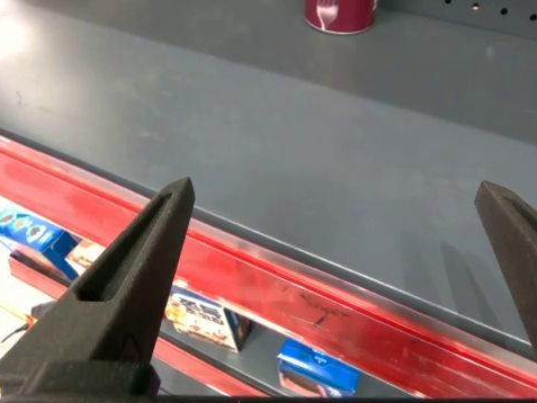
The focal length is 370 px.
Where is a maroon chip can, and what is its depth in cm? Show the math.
Pixel: (339, 18)
Edges: (305, 16), (374, 16)
Span in the image = 374 - 305 = 69 px
Physical span ≈ 6.2 cm
Distance = focal length · physical span / span in the image = 370 · 6.2 / 69 = 33.2 cm
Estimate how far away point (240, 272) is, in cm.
18.7
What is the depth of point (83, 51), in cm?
28.8
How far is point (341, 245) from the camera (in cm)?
17.5
